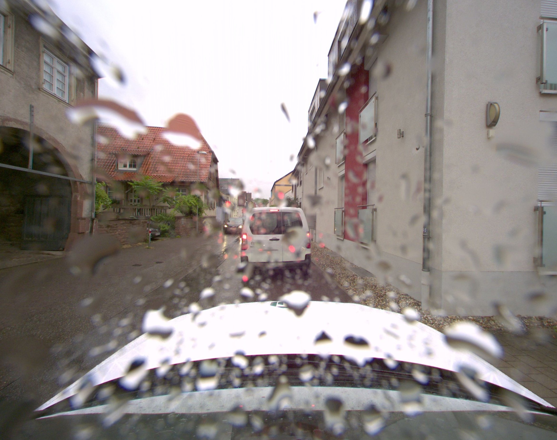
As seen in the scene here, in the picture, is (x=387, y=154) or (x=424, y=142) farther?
(x=387, y=154)

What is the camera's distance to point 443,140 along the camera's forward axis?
11.8ft

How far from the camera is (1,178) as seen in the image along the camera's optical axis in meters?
8.44

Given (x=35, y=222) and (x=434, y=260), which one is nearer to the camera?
(x=434, y=260)

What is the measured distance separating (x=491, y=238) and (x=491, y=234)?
0.22 feet

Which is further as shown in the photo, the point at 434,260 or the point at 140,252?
the point at 140,252

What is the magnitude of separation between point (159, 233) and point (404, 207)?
1349 centimetres

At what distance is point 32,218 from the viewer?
27.7 ft

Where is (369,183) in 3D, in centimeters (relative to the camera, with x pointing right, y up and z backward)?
(268, 104, -663)

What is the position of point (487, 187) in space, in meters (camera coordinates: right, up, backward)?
(3.40, 0.53, -3.62)

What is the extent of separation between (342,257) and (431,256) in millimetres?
4691

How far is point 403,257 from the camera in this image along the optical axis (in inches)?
183

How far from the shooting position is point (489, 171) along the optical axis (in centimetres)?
359

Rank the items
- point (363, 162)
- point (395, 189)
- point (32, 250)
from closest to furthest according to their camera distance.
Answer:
point (395, 189)
point (363, 162)
point (32, 250)

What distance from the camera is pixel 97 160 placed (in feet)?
30.6

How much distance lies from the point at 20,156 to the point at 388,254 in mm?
12314

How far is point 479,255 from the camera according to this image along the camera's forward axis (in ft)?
11.9

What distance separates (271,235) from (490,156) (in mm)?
4372

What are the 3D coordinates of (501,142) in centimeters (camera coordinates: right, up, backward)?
(361, 123, -358)

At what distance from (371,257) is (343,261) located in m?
1.86

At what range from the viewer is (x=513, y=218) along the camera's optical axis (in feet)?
11.9

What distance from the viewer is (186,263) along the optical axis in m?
7.65

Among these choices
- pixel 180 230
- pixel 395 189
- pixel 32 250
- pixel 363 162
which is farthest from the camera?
pixel 180 230
